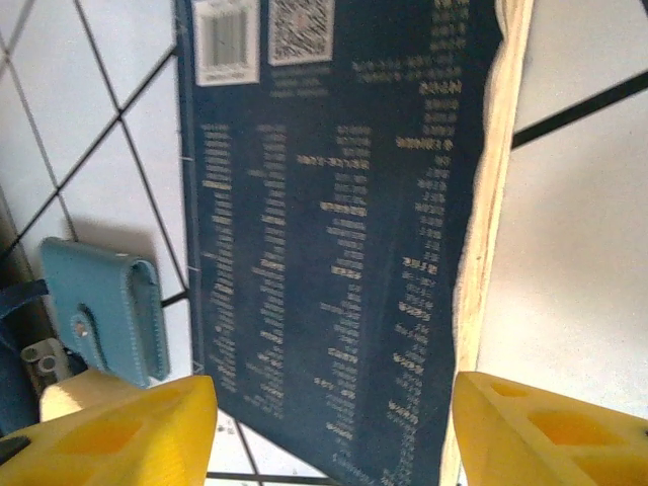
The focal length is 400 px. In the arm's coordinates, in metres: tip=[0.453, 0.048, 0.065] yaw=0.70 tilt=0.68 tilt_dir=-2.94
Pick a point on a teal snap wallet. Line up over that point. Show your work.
Teal snap wallet: at (104, 291)
Going straight down, the gripper lands at: (399, 344)
Offset right in the image ≈ -0.171 m
Offset up in the image ≈ -0.005 m (measured in the arm's xy plane; from this camera angle, the point appears above the landing spot)
Image right, in the arm's axes = (cos(yaw), sin(yaw)) = (cos(0.70), sin(0.70)) = (0.765, 0.644)
Image up, in the arm's axes = (-sin(yaw), cos(yaw)) = (-0.644, 0.765)
Move = offset right × image right + offset up × image up = -0.171 × (0.765, 0.644) + (-0.005) × (-0.644, 0.765) = (-0.128, -0.114) m
Target = tip + move = (0.453, 0.048) + (-0.128, -0.114) = (0.325, -0.066) m
Distance to move = √((-0.128)² + (-0.114)²) = 0.171 m
Lined up already (within 0.02 m)? 0.171 ≥ 0.02, so no
